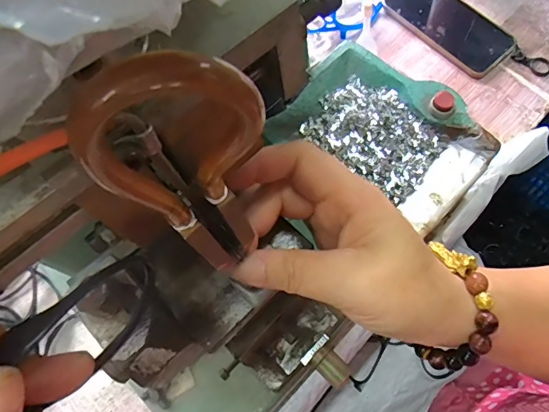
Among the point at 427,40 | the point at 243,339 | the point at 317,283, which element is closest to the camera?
the point at 317,283

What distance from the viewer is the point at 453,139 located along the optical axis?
0.384 meters

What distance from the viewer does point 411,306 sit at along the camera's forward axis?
21.1 centimetres

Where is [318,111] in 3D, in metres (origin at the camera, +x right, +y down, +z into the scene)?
(0.044, -0.092, 0.421)

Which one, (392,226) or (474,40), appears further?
(474,40)

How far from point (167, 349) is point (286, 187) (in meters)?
0.100

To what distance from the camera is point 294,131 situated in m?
0.415

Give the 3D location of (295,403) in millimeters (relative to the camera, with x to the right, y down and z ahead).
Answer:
(20, 170, 395)

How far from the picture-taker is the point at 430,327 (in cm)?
21.8

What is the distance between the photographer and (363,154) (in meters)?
0.397

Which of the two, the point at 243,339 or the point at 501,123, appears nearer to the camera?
the point at 243,339

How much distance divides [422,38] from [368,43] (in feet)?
0.284

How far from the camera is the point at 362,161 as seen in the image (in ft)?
1.295

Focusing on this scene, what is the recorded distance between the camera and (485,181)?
431 millimetres

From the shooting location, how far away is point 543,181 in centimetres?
104.9

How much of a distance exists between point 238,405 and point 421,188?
0.227 metres

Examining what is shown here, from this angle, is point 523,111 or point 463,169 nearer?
point 463,169

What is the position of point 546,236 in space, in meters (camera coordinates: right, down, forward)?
(0.658, 0.075, 0.995)

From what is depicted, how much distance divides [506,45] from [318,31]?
0.748 ft

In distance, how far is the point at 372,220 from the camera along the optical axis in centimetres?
21.3

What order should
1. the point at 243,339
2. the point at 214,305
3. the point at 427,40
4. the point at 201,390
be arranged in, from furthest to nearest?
1. the point at 427,40
2. the point at 201,390
3. the point at 243,339
4. the point at 214,305

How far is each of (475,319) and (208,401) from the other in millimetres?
223

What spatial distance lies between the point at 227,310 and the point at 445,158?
0.246 m
